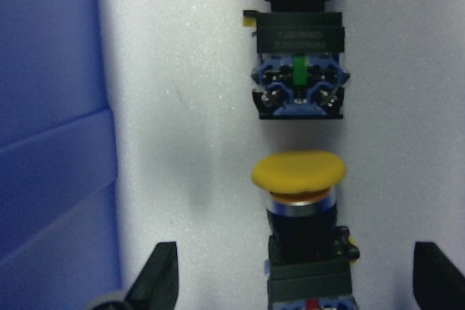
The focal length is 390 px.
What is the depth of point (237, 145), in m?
0.180
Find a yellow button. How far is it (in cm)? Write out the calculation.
Position in the image: (290, 172)
Edge pixels: (251, 175), (344, 168)
Size in pixels = sqrt((344 - 251)**2 + (175 - 168)**2) = 93 px
Actual size ~ 4.0 cm
Distance from the camera = focal length * actual size / size in pixels = 390 * 4.0 / 93 = 16.8 cm
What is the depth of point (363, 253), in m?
0.187
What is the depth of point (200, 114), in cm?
17.7
